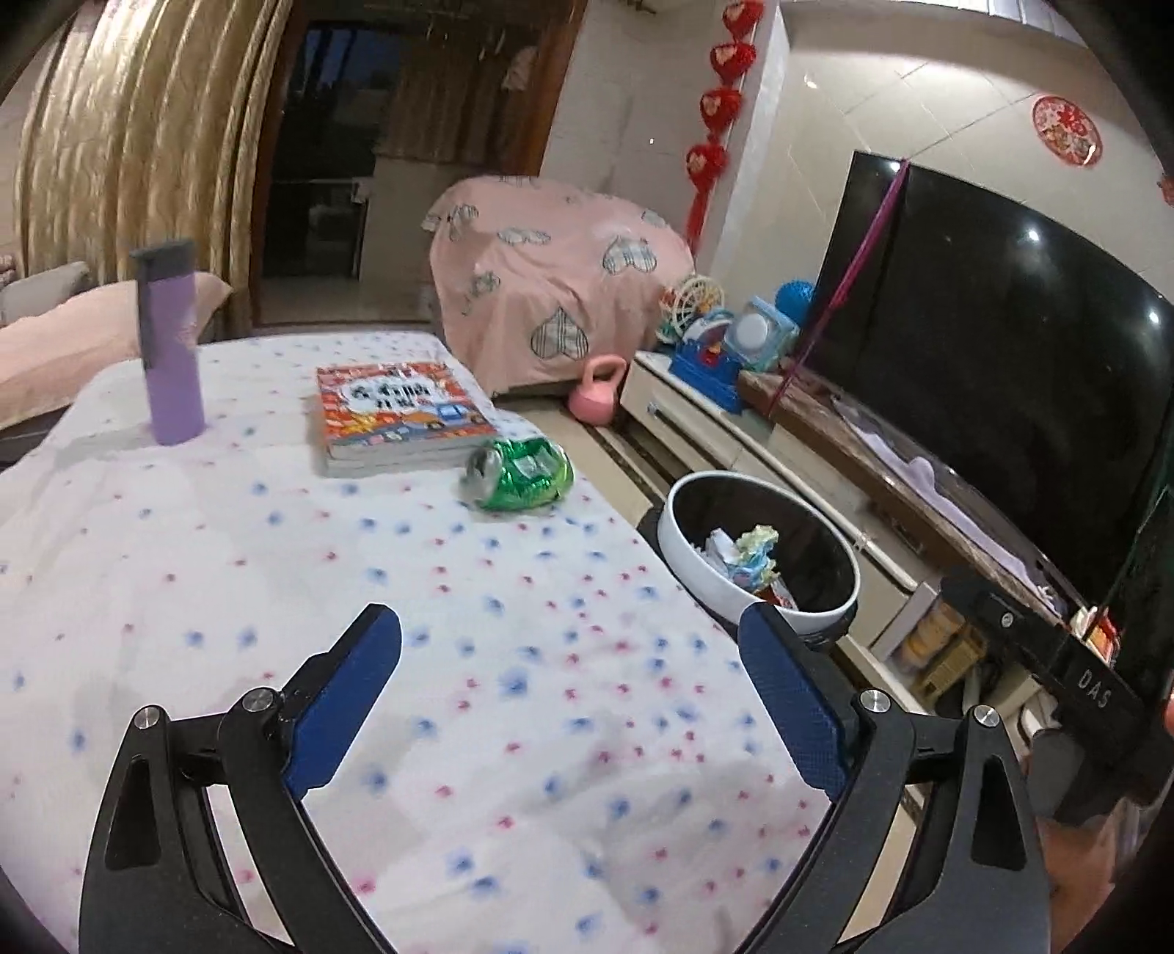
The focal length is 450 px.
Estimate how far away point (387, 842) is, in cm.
14.6
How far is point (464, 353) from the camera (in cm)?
149.1
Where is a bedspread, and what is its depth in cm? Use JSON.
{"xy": [569, 766], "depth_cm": 20.3}
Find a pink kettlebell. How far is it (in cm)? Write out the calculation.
Location: (593, 402)
Endpoints: (587, 423), (604, 355)
Size in the image = sqrt((604 - 587)**2 + (423 - 355)**2) = 70 px
Real size ~ 25.6 cm
Depth = focal length * real size / size in the image = 450 * 25.6 / 70 = 164.6 cm
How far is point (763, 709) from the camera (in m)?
0.252
